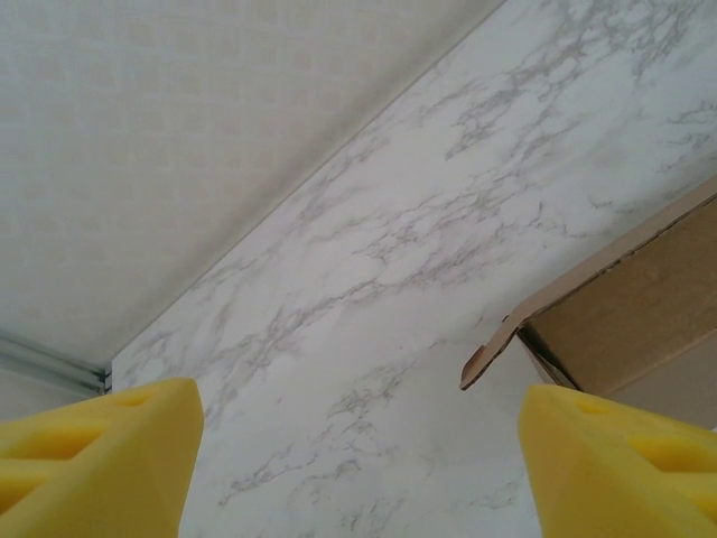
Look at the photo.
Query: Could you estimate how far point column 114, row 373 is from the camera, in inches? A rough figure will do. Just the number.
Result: 26
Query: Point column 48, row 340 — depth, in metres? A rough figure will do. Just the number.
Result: 0.64
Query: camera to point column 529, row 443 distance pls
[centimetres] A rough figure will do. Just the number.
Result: 9
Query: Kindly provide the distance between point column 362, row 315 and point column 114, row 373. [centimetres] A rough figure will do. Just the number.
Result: 43
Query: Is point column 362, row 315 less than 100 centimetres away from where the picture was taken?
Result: yes
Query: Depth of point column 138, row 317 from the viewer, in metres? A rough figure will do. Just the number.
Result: 0.69
